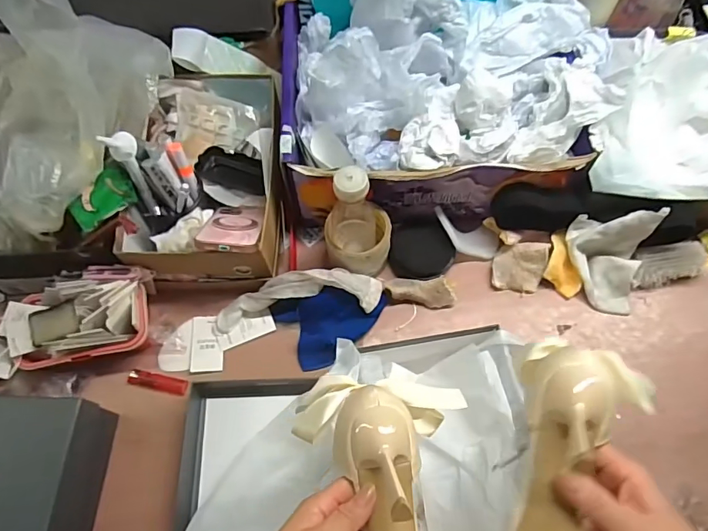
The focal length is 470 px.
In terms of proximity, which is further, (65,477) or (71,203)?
(71,203)

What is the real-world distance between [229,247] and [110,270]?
17.2 cm

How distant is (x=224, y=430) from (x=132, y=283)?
0.725 feet

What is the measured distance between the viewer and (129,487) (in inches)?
22.98

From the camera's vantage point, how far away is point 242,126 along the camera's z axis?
2.417 feet

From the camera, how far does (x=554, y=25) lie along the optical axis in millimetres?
640

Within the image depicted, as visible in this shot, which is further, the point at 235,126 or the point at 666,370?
the point at 235,126

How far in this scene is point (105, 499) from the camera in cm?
57.4

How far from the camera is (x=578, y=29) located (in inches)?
25.28

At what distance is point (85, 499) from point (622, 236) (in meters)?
0.739

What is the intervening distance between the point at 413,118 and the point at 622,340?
1.347 feet

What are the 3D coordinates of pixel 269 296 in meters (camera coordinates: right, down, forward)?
(-0.112, 0.044, 0.635)

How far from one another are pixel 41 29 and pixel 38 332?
0.341 meters

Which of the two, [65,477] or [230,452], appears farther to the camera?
[230,452]

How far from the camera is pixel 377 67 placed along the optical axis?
2.176ft

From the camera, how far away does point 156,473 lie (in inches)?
23.04

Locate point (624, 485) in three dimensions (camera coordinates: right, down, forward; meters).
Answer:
(0.190, 0.156, 0.317)

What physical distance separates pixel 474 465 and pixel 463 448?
0.073 ft

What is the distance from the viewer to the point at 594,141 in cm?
59.5

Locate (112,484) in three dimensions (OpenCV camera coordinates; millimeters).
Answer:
(-302, 276, 583)

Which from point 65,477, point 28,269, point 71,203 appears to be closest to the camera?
point 65,477

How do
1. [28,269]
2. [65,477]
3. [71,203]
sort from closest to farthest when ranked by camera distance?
[65,477], [71,203], [28,269]

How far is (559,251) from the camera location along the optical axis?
653 millimetres
